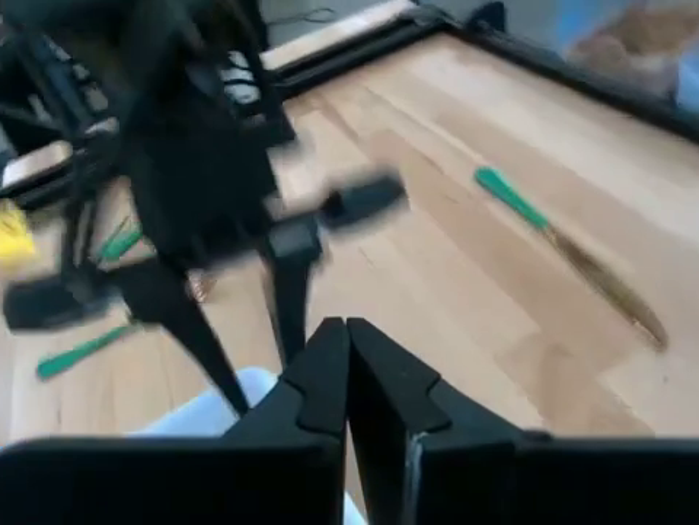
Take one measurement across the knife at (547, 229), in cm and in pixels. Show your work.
Actual span ~ 22.7 cm
Edge pixels: (481, 168), (667, 340)
Span in the image = sqrt((667 - 481)**2 + (340 - 168)**2) = 253 px
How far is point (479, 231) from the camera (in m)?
0.43
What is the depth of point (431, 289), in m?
0.40
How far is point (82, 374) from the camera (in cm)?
43.6
